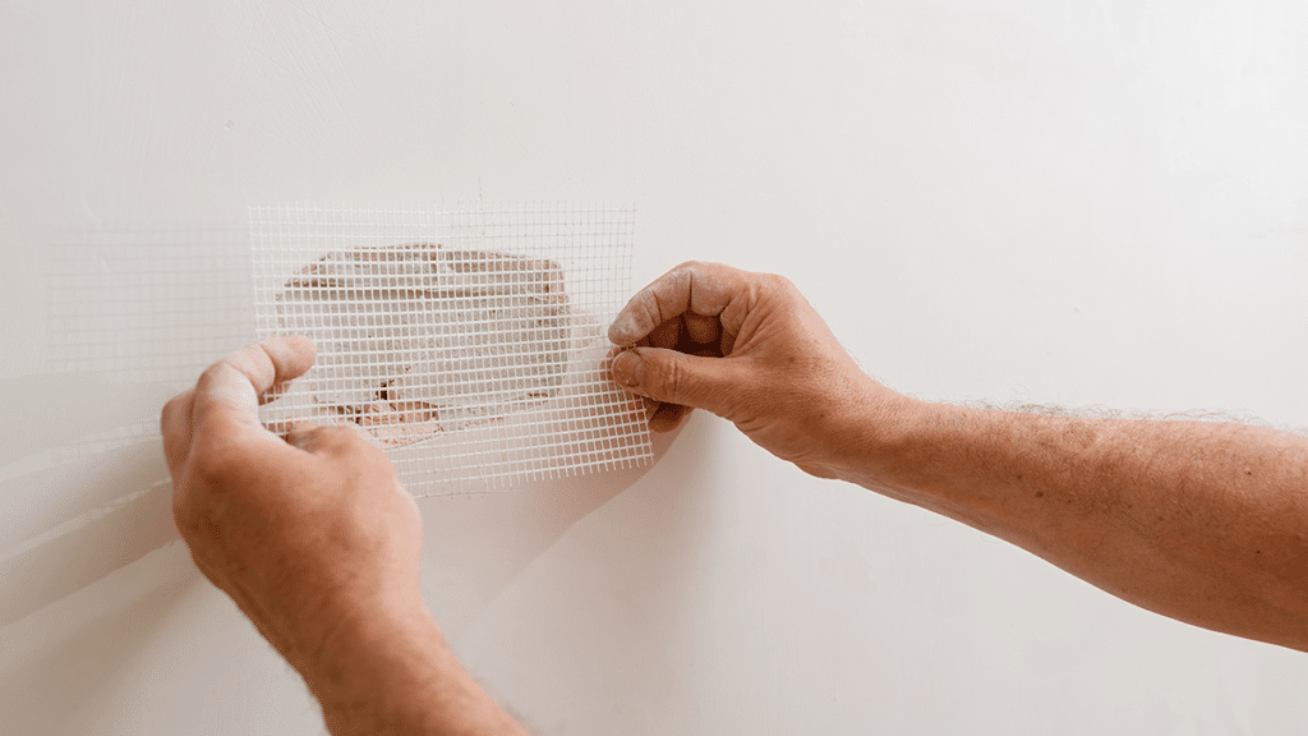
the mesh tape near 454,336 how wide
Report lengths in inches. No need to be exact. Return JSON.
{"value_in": 6}

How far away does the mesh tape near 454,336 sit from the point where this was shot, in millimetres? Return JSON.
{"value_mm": 324}

